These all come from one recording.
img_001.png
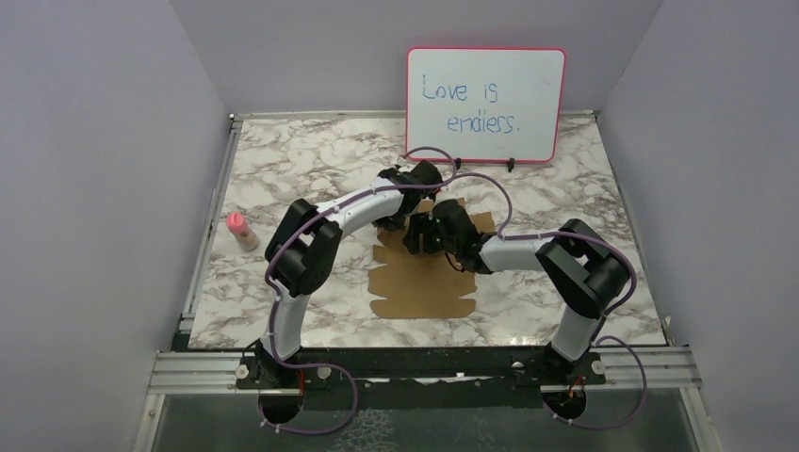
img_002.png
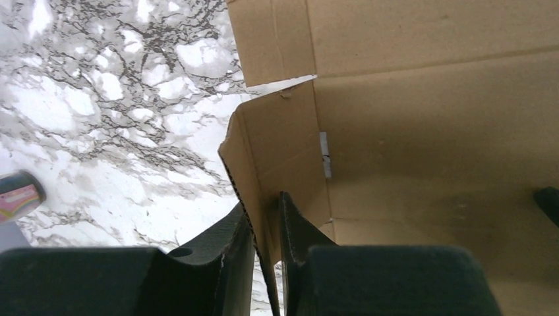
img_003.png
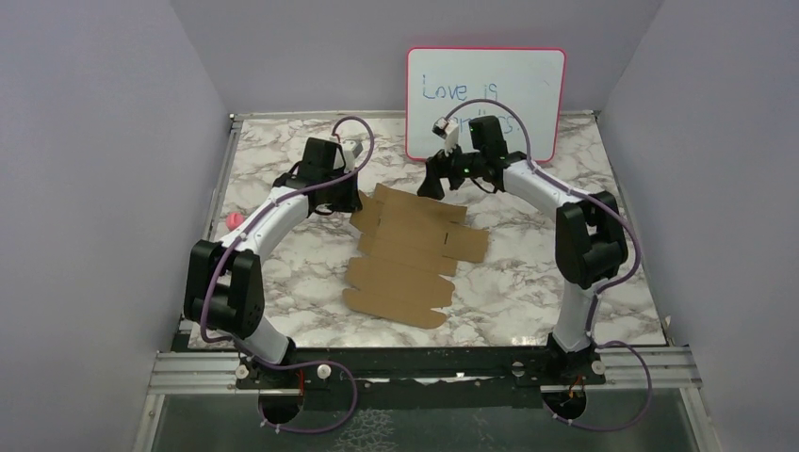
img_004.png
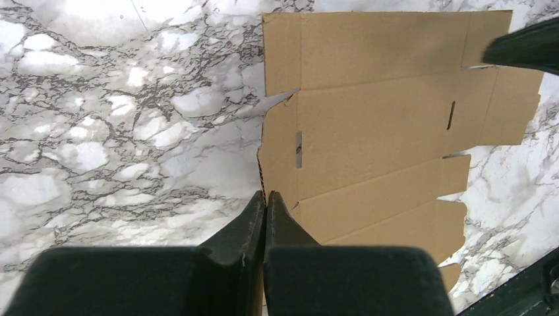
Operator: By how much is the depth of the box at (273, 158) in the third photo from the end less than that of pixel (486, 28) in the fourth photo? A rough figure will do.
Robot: 117mm.
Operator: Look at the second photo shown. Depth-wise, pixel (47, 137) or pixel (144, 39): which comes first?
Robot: Pixel (144, 39).
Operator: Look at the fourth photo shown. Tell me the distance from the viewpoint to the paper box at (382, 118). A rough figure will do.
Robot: 244mm.
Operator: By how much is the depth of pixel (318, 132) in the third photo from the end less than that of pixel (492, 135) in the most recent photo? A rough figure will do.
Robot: 156mm.
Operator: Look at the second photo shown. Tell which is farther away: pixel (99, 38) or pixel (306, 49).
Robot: Pixel (99, 38).
